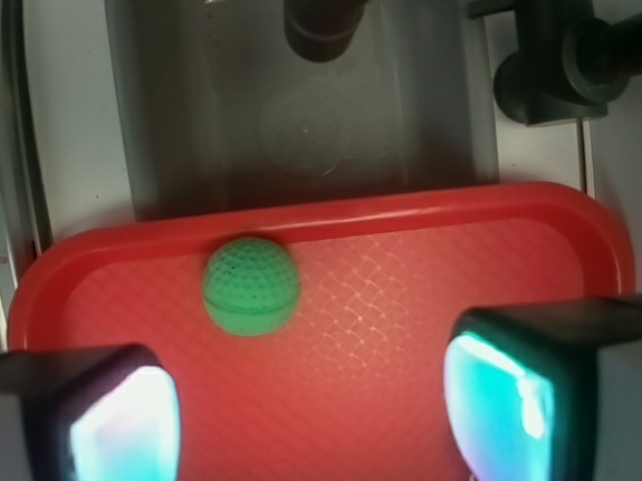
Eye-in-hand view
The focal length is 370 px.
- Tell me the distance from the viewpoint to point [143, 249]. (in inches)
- 6.2 in.
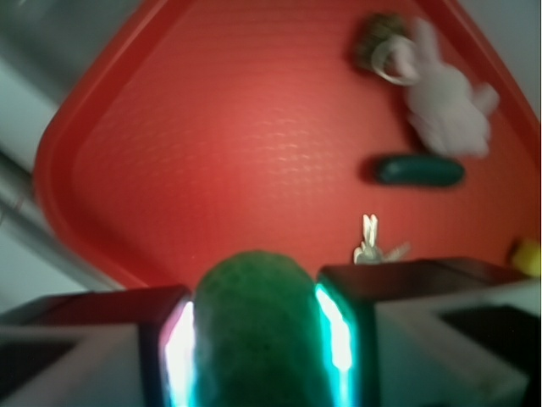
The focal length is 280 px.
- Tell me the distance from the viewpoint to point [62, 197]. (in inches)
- 6.7 in.
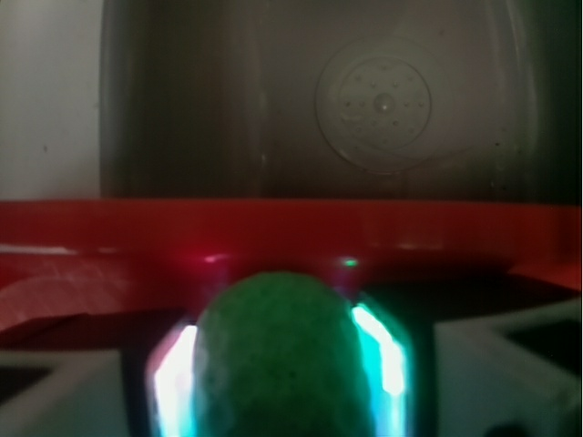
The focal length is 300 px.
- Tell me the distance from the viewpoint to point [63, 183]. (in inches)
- 3.2 in.
